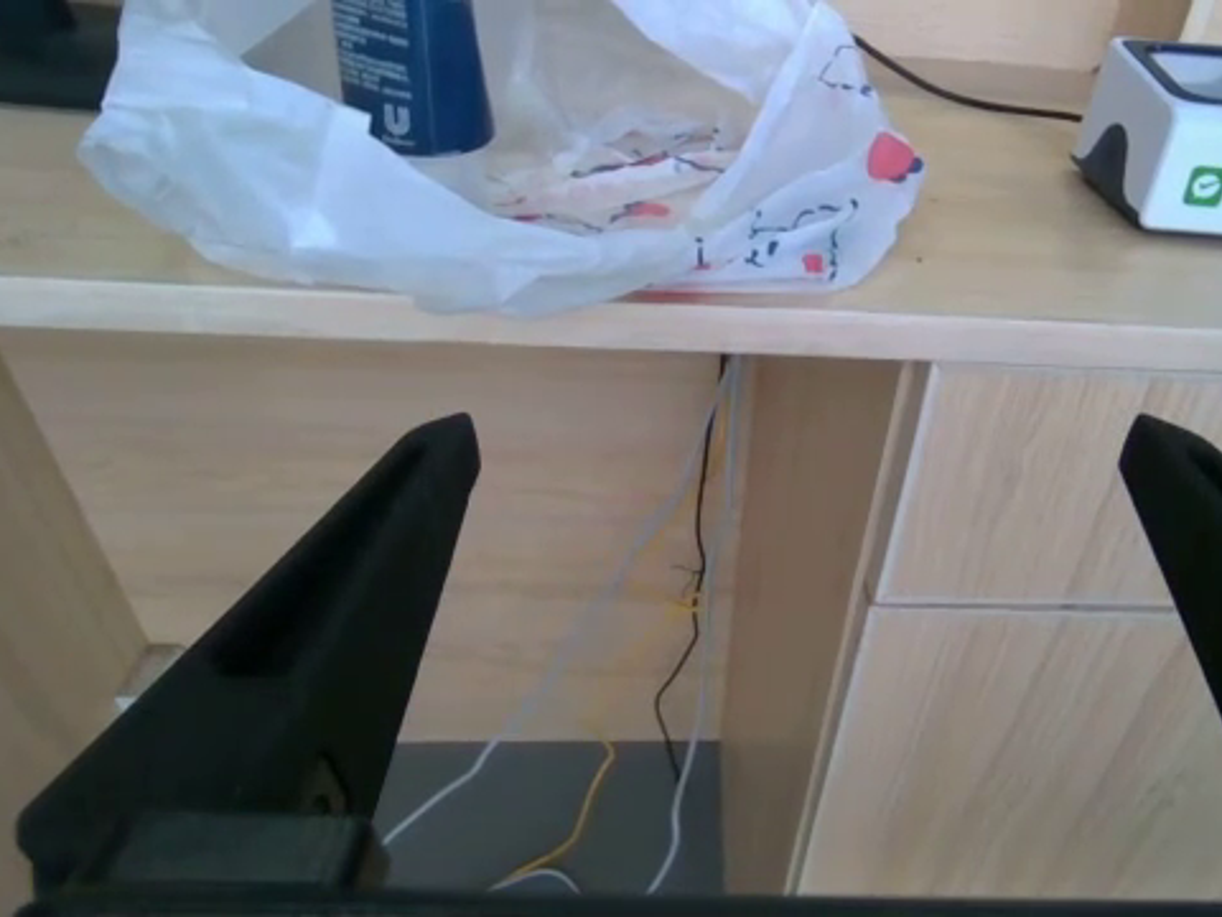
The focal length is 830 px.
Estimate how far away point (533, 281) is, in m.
0.212
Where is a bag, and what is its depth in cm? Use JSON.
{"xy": [568, 179], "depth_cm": 38.9}
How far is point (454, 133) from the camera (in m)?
0.330
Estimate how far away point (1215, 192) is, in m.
0.380
